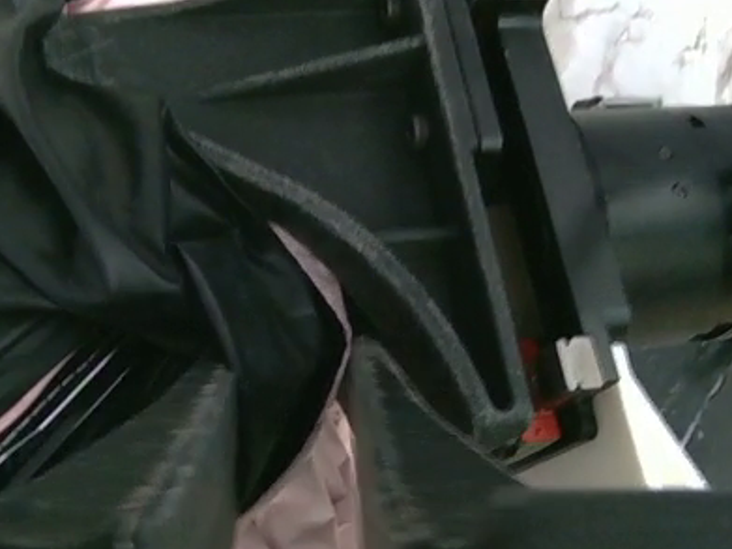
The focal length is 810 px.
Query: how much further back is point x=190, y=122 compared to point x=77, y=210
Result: 2.9 cm.
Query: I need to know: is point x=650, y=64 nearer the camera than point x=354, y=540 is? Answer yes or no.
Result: No.
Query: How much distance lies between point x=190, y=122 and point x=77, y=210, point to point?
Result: 3.6 cm.
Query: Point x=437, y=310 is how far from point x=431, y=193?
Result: 2.7 cm.
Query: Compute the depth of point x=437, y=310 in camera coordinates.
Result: 13.8 cm.
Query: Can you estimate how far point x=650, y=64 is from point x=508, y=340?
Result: 27.8 cm.
